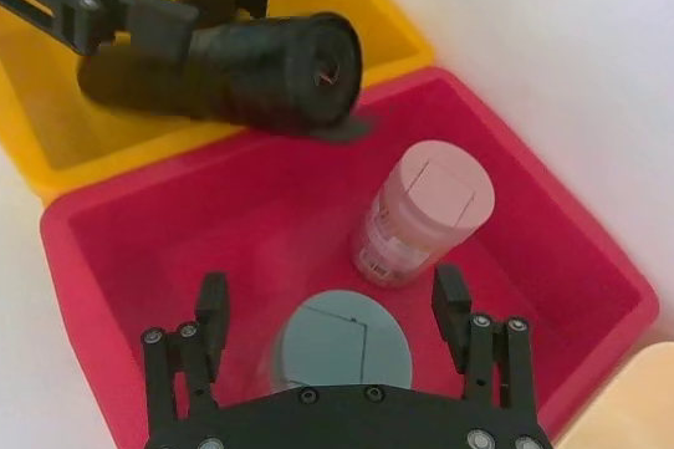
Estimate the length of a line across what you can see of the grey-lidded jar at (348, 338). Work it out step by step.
Actual size ≈ 4.8 cm
Edges: (278, 339), (405, 338)
Size in the image = sqrt((405 - 278)^2 + (339 - 338)^2) = 127 px
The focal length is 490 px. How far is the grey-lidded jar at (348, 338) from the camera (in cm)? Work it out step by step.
Depth = focal length * actual size / size in the image = 490 * 4.8 / 127 = 18.5 cm
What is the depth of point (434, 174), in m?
0.230
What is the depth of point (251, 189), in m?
0.262
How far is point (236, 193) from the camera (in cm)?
25.6
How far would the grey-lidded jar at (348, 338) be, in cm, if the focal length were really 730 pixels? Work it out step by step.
Depth = focal length * actual size / size in the image = 730 * 4.8 / 127 = 27.6 cm
